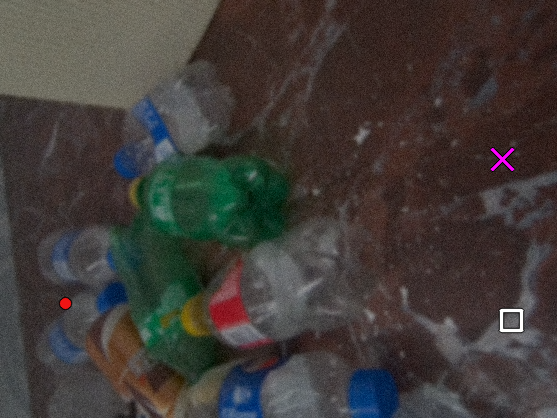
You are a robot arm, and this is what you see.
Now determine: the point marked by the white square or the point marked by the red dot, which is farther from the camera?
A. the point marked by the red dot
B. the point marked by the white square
A. the point marked by the red dot
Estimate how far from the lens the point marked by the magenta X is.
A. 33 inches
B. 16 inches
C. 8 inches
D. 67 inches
C. 8 inches
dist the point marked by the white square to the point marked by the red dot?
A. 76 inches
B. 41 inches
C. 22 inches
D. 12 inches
C. 22 inches
